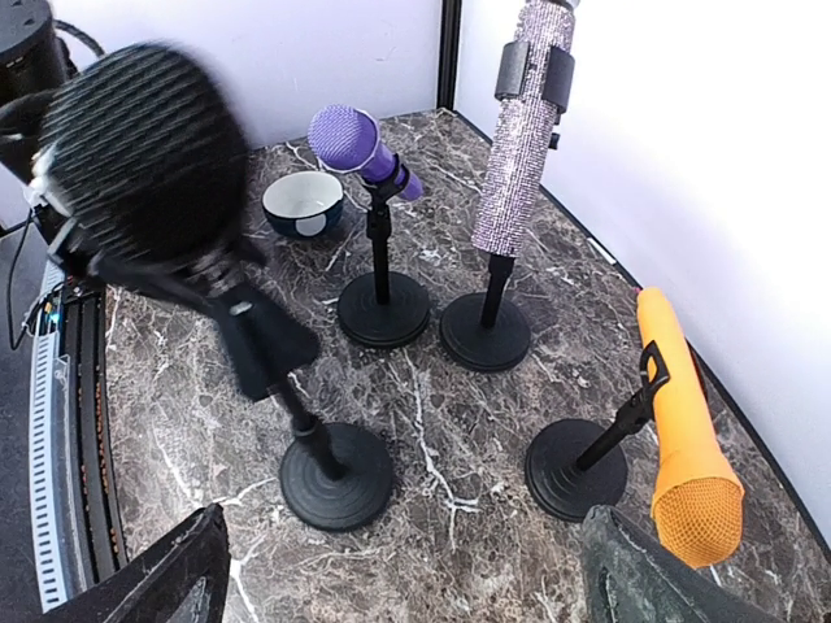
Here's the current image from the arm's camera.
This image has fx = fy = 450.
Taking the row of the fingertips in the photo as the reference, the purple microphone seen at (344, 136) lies above it.
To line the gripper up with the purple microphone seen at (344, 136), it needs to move 40 millimetres to the left.
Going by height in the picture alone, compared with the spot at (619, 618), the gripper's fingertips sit higher.
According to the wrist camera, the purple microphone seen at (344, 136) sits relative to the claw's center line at 72 millimetres up.
